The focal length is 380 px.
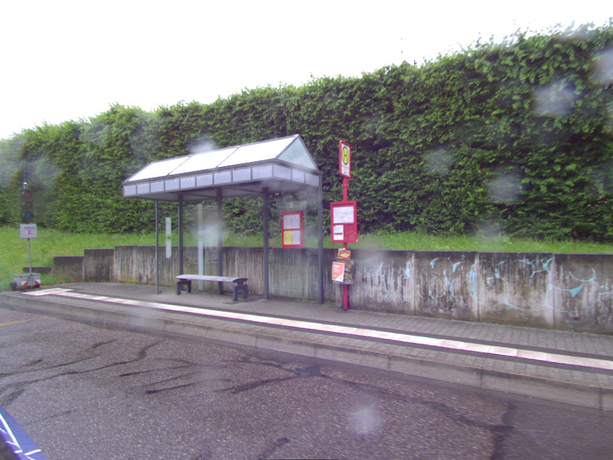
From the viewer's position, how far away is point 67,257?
12.4m

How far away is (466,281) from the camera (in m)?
6.05

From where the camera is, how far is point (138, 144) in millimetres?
12763

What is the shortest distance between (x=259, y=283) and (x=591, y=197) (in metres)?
6.75

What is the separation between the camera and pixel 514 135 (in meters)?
7.44

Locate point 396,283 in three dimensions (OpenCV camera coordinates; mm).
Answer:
(1562, 902, 6653)

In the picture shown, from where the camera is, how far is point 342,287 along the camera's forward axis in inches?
280

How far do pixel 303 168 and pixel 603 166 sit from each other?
5411 mm

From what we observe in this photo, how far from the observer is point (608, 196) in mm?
7030

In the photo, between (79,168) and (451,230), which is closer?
(451,230)

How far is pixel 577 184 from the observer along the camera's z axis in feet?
23.6

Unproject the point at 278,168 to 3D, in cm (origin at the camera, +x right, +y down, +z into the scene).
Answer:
(-47, -100, 643)

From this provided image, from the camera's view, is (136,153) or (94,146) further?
(94,146)

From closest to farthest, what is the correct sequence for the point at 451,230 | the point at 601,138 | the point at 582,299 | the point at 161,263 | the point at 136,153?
the point at 582,299
the point at 601,138
the point at 451,230
the point at 161,263
the point at 136,153

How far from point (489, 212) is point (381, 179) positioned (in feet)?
7.85

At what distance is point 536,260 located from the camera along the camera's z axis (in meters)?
5.58

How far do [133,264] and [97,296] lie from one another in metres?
2.05

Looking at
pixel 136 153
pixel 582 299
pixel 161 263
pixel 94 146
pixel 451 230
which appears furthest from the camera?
pixel 94 146

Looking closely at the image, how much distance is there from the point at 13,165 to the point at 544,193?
19.8 meters

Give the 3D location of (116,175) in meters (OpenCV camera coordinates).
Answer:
(-6.60, -1.84, 13.21)

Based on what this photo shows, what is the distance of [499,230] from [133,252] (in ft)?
31.6

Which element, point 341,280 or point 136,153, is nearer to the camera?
point 341,280

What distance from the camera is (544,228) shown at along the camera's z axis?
7303 mm
